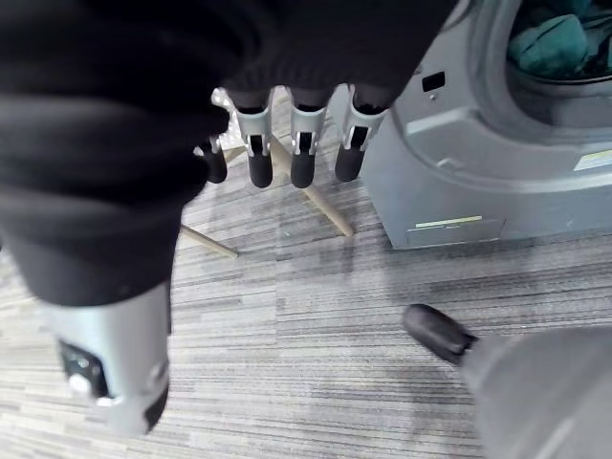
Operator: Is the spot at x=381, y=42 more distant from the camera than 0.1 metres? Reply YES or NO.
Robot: NO
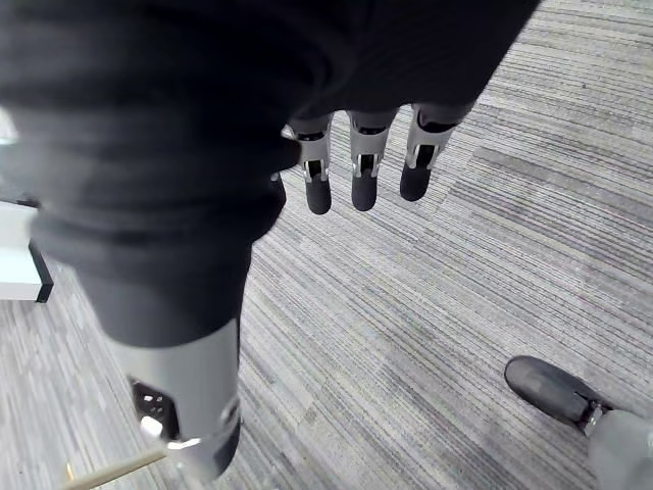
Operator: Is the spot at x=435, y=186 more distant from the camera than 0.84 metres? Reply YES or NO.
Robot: NO
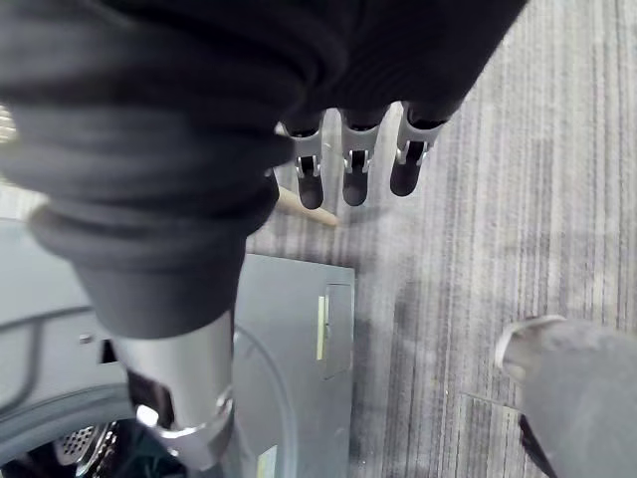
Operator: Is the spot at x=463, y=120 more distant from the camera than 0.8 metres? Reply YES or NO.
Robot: NO
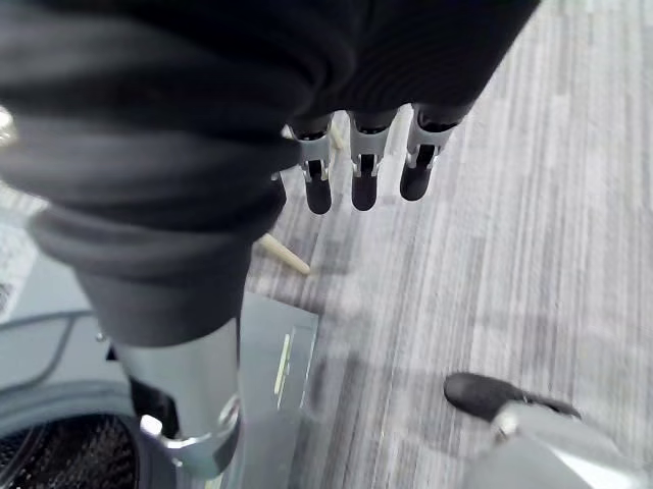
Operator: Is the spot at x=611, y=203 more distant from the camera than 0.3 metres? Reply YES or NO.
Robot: YES
